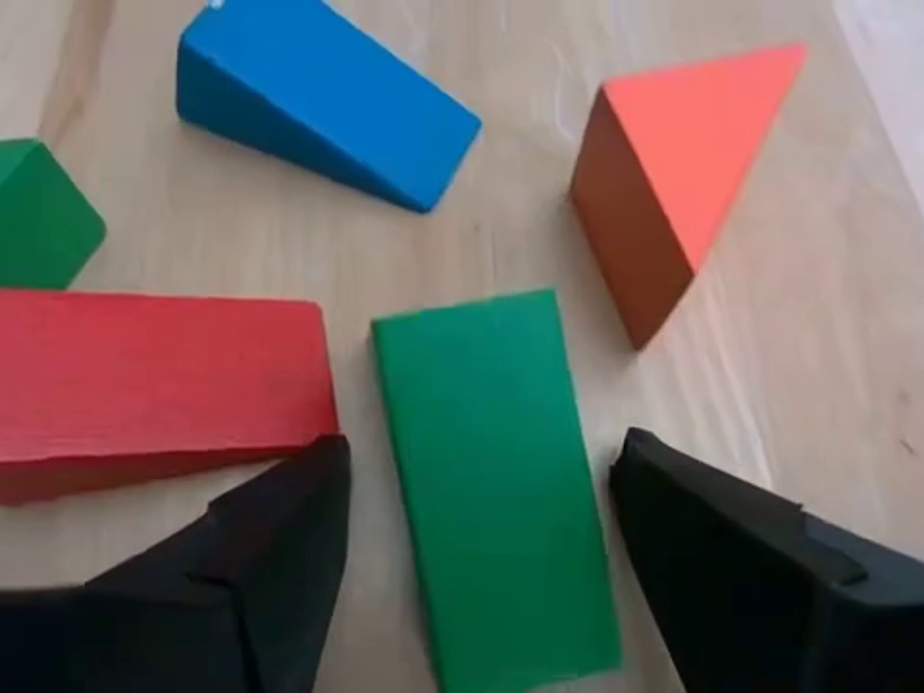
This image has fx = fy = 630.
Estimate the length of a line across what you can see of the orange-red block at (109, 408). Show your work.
Physical size ≈ 3.0 cm
Edge pixels: (106, 488), (114, 296)
Size in the image = √((114 − 106)² + (488 − 296)²) = 192 px
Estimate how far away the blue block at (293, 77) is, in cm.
11.9
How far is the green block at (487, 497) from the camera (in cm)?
9.2
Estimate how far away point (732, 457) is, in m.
0.106
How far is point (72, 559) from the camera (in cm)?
9.6
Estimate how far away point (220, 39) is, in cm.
11.7
